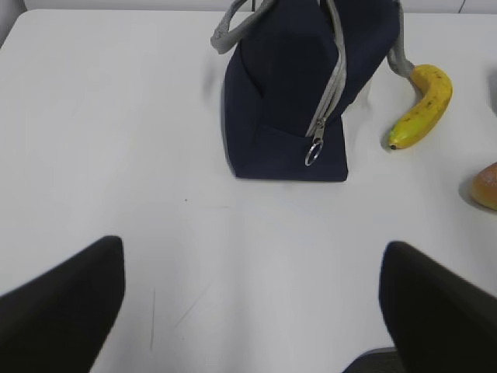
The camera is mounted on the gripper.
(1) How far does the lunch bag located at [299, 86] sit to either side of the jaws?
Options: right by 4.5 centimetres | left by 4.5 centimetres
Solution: right by 4.5 centimetres
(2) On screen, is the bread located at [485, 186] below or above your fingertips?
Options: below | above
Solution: above
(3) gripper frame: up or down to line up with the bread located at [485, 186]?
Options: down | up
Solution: down
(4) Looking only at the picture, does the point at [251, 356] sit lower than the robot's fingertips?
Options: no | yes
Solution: yes
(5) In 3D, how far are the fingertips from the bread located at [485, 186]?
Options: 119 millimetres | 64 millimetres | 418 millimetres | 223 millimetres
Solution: 418 millimetres
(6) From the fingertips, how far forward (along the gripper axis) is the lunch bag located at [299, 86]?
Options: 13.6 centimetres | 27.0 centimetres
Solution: 27.0 centimetres
